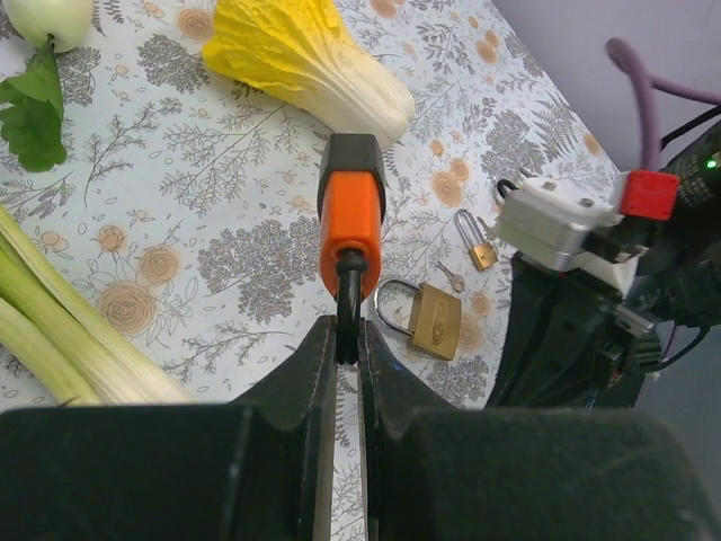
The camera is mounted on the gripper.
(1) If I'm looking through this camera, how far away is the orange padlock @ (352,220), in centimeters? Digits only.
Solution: 13.1
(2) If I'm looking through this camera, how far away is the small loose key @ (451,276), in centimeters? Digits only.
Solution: 48.4
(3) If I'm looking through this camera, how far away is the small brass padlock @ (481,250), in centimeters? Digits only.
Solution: 50.8
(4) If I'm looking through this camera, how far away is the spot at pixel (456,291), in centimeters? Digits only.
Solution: 48.1
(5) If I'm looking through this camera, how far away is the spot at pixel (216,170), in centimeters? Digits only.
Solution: 38.9
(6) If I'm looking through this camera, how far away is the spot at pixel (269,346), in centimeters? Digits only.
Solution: 36.4
